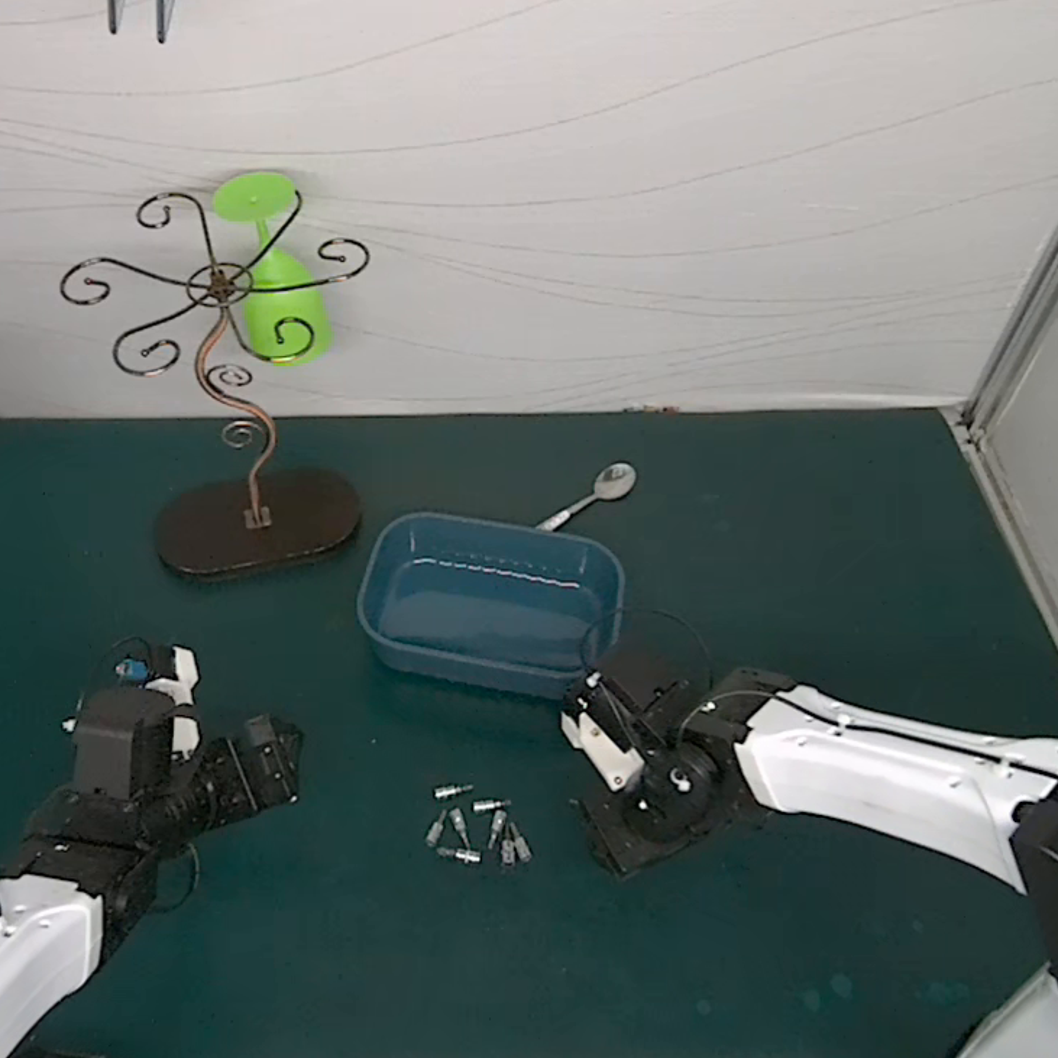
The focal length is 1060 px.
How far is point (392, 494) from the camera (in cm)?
116.1
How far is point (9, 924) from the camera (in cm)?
56.5
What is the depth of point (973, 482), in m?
1.19
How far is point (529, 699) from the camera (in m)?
1.00
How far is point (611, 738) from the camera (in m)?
0.74
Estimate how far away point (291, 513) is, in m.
1.13
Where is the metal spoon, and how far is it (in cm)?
(615, 479), 116.1 cm
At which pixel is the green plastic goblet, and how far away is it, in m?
(284, 320), 0.846 m
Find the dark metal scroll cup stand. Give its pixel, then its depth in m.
(217, 537), 1.093 m
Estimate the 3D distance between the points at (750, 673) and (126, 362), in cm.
51.7
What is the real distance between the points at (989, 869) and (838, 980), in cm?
38.6
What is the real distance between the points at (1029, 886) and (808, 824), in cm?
15.4
